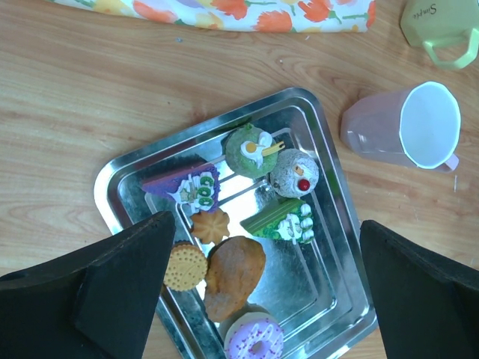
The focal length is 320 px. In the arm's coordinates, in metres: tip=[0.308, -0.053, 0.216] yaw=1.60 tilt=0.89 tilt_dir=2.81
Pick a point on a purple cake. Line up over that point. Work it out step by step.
Purple cake: at (188, 187)
Going straight down, the gripper lands at: (197, 191)
Offset right in the image ≈ -0.009 m
Offset up in the image ≈ 0.003 m
Image right, in the arm's axes = (cos(yaw), sin(yaw)) = (cos(1.60), sin(1.60)) = (-0.029, 1.000)
Image up, in the arm's axes = (-sin(yaw), cos(yaw)) = (-1.000, -0.029)
Move = offset right × image right + offset up × image up = -0.009 × (-0.029, 1.000) + 0.003 × (-1.000, -0.029) = (-0.003, -0.009) m
New position = tip + move = (0.308, -0.053) + (-0.003, -0.009) = (0.305, -0.062) m
Length of the move = √((-0.003)² + (-0.009)²) = 0.009 m
Lined up already (within 0.02 m)? 0.009 < 0.02, so yes
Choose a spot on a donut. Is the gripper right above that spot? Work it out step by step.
Donut: at (254, 338)
Going straight down, the gripper lands at: (197, 191)
Offset right in the image ≈ 0.064 m
Offset up in the image ≈ -0.165 m
Image right, in the arm's axes = (cos(yaw), sin(yaw)) = (cos(1.60), sin(1.60)) = (-0.029, 1.000)
Image up, in the arm's axes = (-sin(yaw), cos(yaw)) = (-1.000, -0.029)
Move = offset right × image right + offset up × image up = 0.064 × (-0.029, 1.000) + (-0.165) × (-1.000, -0.029) = (0.163, 0.069) m
New position = tip + move = (0.308, -0.053) + (0.163, 0.069) = (0.471, 0.016) m
Length of the move = √(0.163² + 0.069²) = 0.177 m
Lined up (within 0.02 m)? 0.177 ≥ 0.02, so no
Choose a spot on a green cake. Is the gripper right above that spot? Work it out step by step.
Green cake: at (282, 224)
Going straight down, the gripper lands at: (197, 191)
Offset right in the image ≈ 0.091 m
Offset up in the image ≈ -0.038 m
Image right, in the arm's axes = (cos(yaw), sin(yaw)) = (cos(1.60), sin(1.60)) = (-0.029, 1.000)
Image up, in the arm's axes = (-sin(yaw), cos(yaw)) = (-1.000, -0.029)
Move = offset right × image right + offset up × image up = 0.091 × (-0.029, 1.000) + (-0.038) × (-1.000, -0.029) = (0.035, 0.092) m
New position = tip + move = (0.308, -0.053) + (0.035, 0.092) = (0.343, 0.039) m
Length of the move = √(0.035² + 0.092²) = 0.098 m
Lined up (within 0.02 m)? 0.098 ≥ 0.02, so no
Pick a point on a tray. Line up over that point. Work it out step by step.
Tray: at (311, 291)
Going straight down, the gripper lands at: (197, 191)
Offset right in the image ≈ 0.153 m
Offset up in the image ≈ -0.136 m
Image right, in the arm's axes = (cos(yaw), sin(yaw)) = (cos(1.60), sin(1.60)) = (-0.029, 1.000)
Image up, in the arm's axes = (-sin(yaw), cos(yaw)) = (-1.000, -0.029)
Move = offset right × image right + offset up × image up = 0.153 × (-0.029, 1.000) + (-0.136) × (-1.000, -0.029) = (0.132, 0.157) m
New position = tip + move = (0.308, -0.053) + (0.132, 0.157) = (0.440, 0.104) m
Length of the move = √(0.132² + 0.157²) = 0.205 m
Lined up already (within 0.02 m)? 0.205 ≥ 0.02, so no
